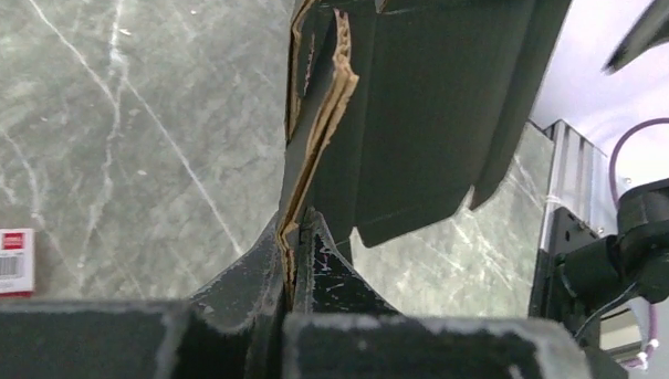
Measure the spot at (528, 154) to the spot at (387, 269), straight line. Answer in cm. 31.6 cm
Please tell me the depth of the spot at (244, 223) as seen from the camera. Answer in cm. 36.4 cm
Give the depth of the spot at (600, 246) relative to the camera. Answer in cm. 47.5 cm
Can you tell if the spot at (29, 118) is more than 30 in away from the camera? no
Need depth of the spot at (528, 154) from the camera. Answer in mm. 623 mm
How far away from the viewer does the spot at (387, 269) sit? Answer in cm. 41.1 cm
